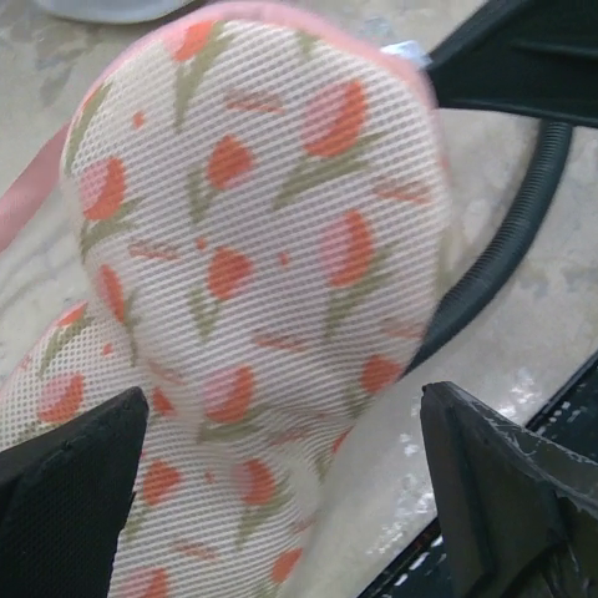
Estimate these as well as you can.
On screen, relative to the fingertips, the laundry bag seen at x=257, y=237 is higher.
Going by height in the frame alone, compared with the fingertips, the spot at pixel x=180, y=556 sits lower.
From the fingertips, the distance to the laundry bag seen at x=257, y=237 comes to 83 mm.
